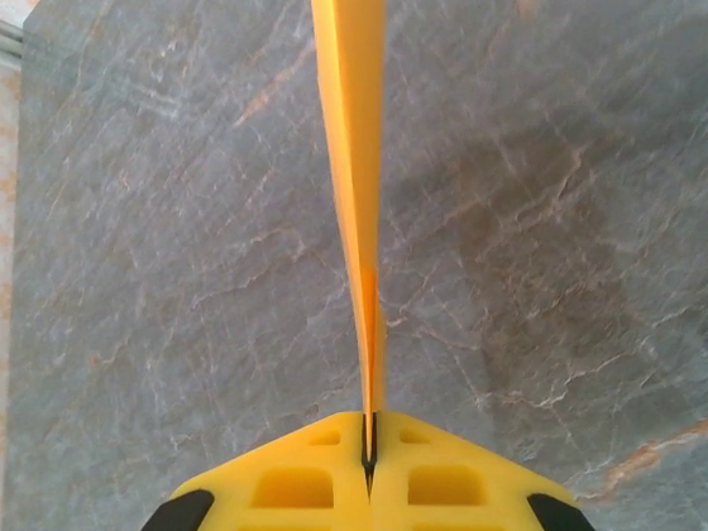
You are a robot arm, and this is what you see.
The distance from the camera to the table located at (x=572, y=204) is 18 cm.
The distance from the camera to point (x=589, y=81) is 18 cm.
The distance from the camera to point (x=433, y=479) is 7 cm.
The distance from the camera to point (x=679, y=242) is 16 cm.
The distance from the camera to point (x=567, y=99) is 18 cm.
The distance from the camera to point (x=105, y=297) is 39 cm.
